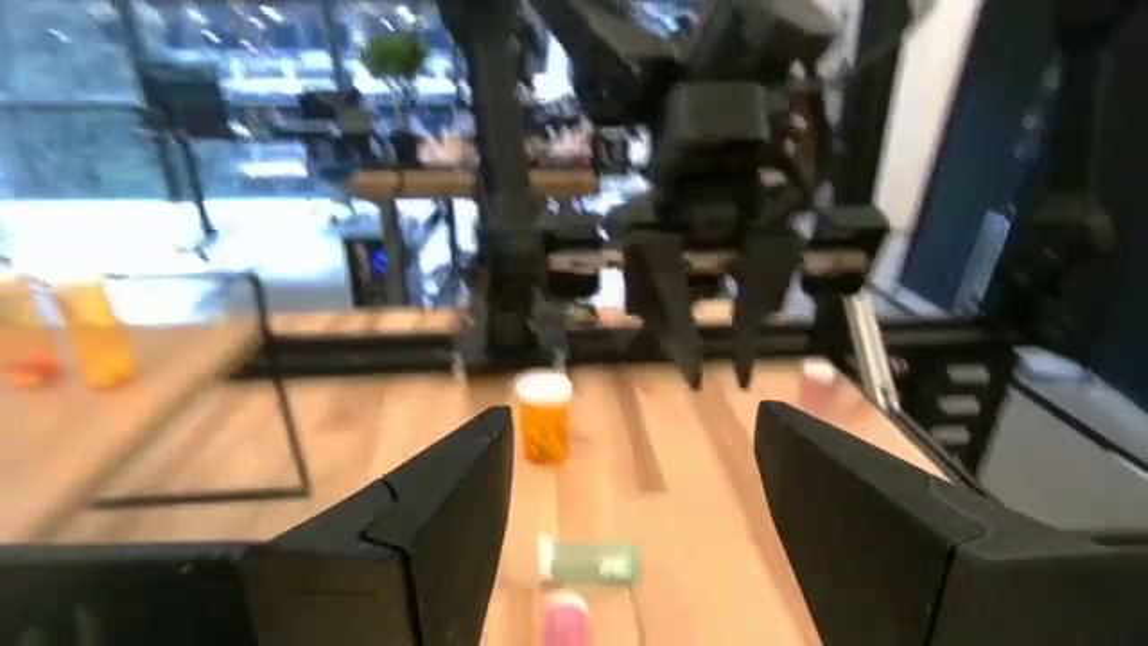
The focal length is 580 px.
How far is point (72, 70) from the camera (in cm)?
363.6
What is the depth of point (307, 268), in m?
3.37
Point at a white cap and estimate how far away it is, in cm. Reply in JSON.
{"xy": [544, 386], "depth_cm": 48.0}
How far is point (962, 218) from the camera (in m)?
2.82
